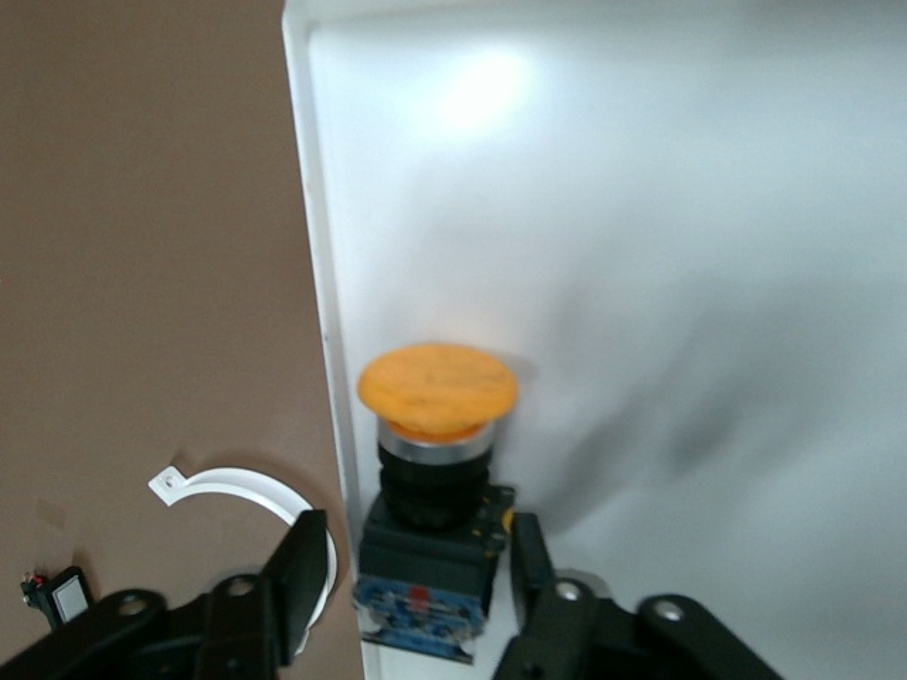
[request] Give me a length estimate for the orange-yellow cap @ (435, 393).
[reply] close to 4.8 cm
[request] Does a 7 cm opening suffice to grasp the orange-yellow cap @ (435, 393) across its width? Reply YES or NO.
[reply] YES
